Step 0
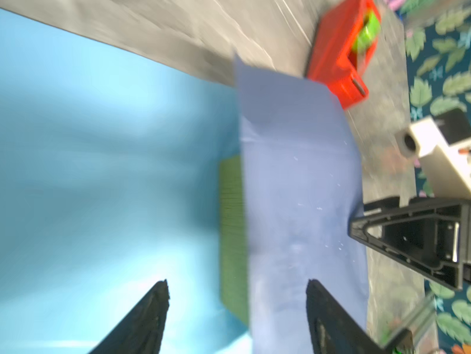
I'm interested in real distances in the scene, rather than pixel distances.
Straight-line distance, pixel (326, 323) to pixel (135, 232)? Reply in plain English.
Straight line: 13.8 centimeters.
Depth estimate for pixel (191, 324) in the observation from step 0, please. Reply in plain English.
Its depth is about 17.0 centimeters.
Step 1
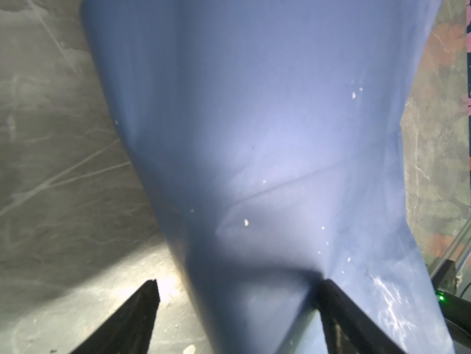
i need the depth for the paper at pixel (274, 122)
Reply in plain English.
It's roughly 5.4 centimeters from the lens.
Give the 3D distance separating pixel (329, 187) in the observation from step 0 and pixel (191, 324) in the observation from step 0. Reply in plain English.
16.1 centimeters
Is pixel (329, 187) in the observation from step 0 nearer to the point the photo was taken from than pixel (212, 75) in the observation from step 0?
Yes
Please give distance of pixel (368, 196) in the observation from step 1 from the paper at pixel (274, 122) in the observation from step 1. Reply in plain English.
Somewhere around 7.0 centimeters.
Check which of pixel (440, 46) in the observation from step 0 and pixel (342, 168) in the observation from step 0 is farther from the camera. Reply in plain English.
My answer is pixel (440, 46) in the observation from step 0.
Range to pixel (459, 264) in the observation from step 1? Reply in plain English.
Maybe 40.1 centimeters.
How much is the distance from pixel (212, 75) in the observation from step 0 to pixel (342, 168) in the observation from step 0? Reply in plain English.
Roughly 15.4 centimeters.
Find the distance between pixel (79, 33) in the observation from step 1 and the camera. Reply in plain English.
10.5 centimeters, roughly.
